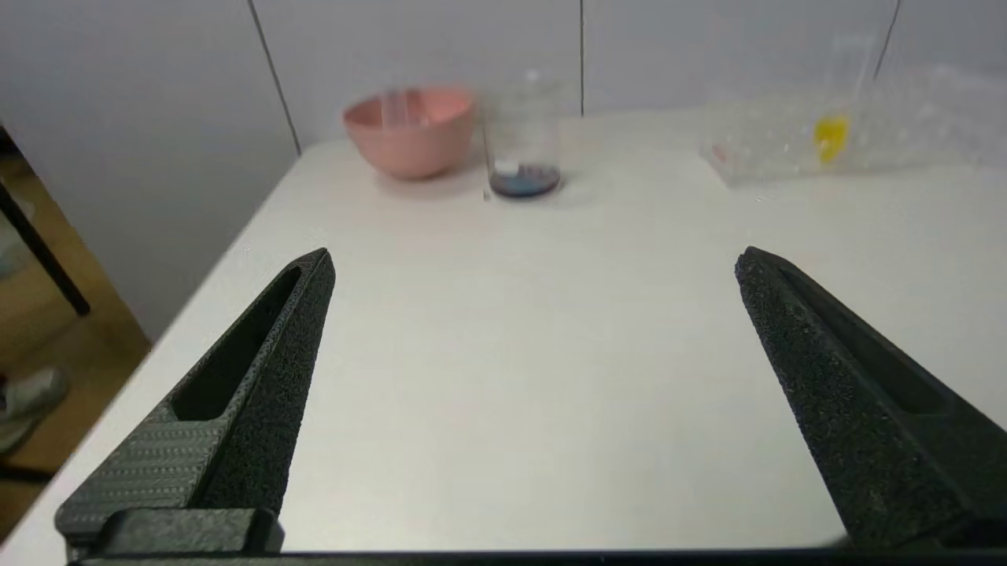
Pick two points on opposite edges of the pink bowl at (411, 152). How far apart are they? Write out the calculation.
True span ≈ 12.6 cm
Edges: (348, 133), (471, 133)
Span in the image = 471 − 348 = 123 px
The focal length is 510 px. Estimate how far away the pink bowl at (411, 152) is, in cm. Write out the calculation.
Distance = focal length × true span ÷ span in the image = 510 × 12.6 ÷ 123 = 52.2 cm
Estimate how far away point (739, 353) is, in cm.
32.7
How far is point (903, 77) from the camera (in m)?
0.68
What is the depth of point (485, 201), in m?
0.53
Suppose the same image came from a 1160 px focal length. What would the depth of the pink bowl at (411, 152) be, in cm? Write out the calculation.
Distance = focal length × true span ÷ span in the image = 1160 × 12.6 ÷ 123 = 118.8 cm
